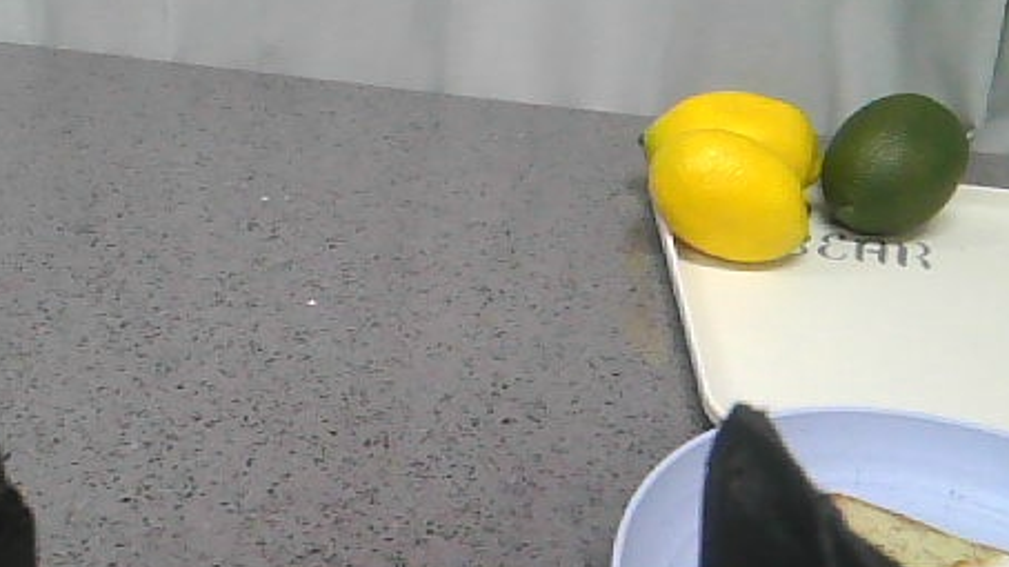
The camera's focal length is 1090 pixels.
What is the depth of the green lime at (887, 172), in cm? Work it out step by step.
Real size ≈ 7.7 cm
Endpoints: (851, 227), (936, 100)
Size in the image = √((936 − 851)² + (227 − 100)²) = 153 px
Distance = focal length × real size / size in the image = 1090 × 7.7 / 153 = 54.9 cm
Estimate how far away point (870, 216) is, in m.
0.56
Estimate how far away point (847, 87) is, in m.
0.70
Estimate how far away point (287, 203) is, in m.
0.57
